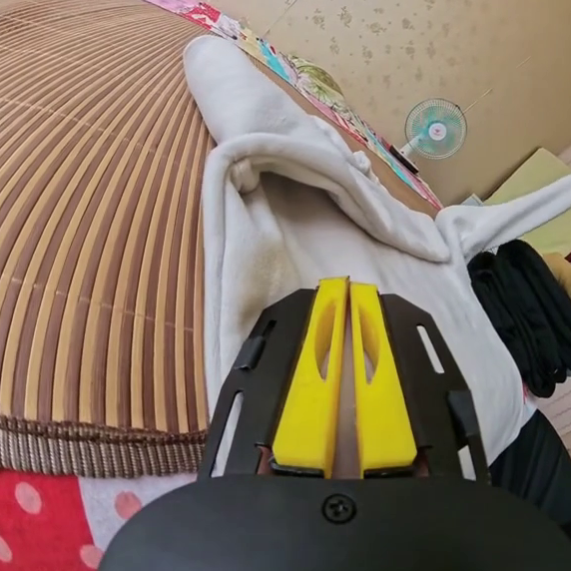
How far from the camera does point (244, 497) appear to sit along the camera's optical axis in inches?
1.97

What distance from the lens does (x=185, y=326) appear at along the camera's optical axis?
17.8 centimetres

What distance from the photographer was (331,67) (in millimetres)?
1526

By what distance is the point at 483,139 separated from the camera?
1.902 metres

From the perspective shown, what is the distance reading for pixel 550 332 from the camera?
488 millimetres

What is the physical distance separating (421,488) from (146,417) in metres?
0.136

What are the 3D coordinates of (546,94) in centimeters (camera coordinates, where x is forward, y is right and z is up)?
(144.2, 224.8, 184.4)

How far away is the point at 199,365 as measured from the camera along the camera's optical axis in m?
0.167

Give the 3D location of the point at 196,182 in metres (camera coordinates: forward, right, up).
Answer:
(0.277, -0.095, 0.104)

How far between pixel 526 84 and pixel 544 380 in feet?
8.544

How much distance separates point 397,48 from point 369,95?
40.0cm

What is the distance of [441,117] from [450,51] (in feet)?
1.849

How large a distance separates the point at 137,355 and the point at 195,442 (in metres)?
0.057

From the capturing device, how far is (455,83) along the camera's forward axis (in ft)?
5.072

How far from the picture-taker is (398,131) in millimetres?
1902

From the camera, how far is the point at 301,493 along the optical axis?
0.160 feet

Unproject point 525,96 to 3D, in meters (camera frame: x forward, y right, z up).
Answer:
(1.512, 1.985, 1.743)

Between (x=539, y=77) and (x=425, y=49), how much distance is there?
1.216 m
